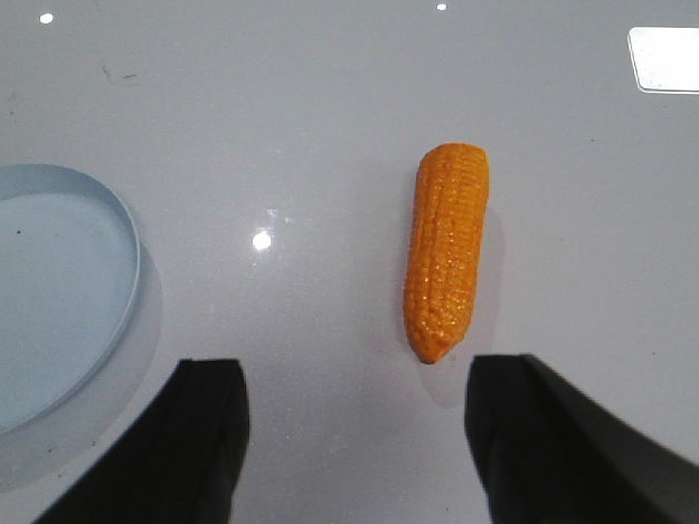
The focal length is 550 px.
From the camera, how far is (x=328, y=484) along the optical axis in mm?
285

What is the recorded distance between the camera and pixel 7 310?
339 mm

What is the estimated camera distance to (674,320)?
1.039 feet

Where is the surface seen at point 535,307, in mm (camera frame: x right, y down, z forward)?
(108, 27, 324)

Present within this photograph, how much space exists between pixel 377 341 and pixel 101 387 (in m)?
0.159

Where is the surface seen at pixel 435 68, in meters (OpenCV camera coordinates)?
(0.066, -0.148, 0.420)

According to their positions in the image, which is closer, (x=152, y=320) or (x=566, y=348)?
(x=566, y=348)

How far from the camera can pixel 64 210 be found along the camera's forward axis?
373 mm

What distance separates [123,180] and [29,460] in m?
0.185

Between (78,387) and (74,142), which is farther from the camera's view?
(74,142)

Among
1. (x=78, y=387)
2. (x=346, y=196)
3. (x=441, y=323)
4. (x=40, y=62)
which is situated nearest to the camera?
(x=441, y=323)

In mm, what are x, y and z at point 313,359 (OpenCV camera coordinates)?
(-21, 56, 316)

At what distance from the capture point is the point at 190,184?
0.379 metres

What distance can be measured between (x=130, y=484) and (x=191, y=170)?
0.332 m

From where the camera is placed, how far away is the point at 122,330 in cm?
32.6

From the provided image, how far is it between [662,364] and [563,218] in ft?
0.334

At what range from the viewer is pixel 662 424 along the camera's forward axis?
0.291 metres

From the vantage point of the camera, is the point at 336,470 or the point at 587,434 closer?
the point at 587,434

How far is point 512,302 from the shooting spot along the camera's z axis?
1.071 ft

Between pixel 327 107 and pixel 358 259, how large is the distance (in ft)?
0.427

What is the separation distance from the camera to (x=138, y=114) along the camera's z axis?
0.413 metres

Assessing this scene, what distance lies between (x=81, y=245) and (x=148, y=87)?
0.465 ft

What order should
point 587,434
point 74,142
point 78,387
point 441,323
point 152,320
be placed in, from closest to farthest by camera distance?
point 587,434 → point 441,323 → point 78,387 → point 152,320 → point 74,142
